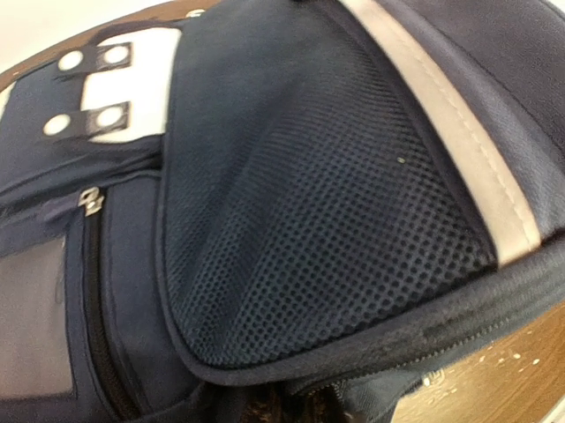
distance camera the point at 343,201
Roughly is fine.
3 inches
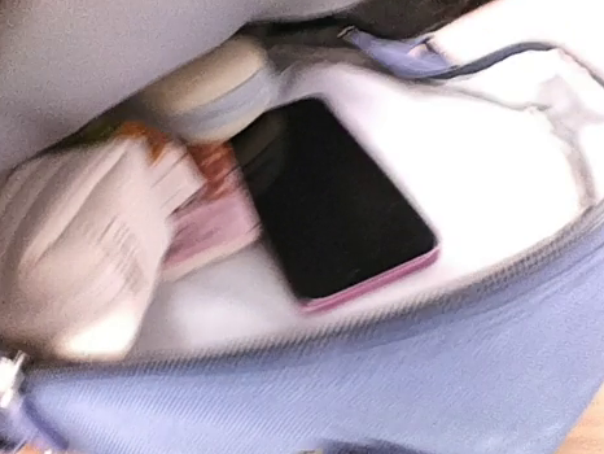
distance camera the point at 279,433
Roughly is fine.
4 inches
